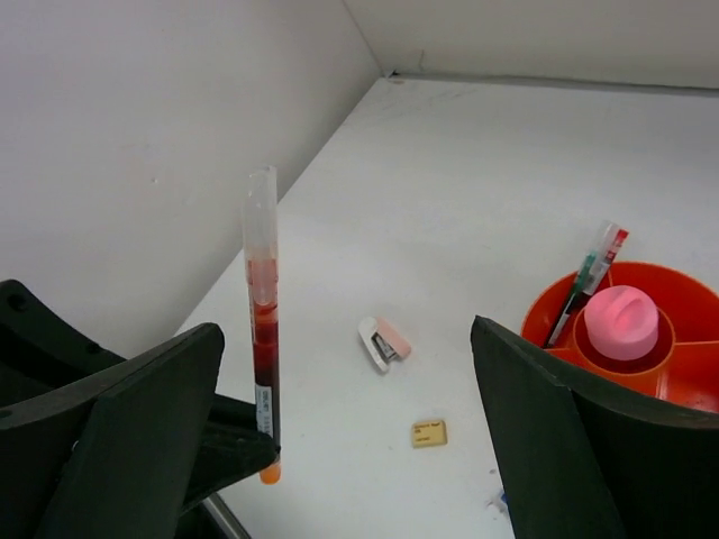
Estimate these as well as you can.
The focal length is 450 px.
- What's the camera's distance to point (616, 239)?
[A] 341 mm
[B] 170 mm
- [A]
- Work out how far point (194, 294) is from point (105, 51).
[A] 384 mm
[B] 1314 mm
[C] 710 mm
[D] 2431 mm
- [A]
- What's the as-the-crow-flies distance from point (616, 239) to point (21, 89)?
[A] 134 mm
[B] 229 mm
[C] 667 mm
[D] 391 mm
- [C]
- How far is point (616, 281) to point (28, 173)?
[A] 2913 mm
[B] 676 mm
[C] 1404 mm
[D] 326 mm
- [B]
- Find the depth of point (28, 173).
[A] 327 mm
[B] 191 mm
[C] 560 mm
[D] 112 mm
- [C]
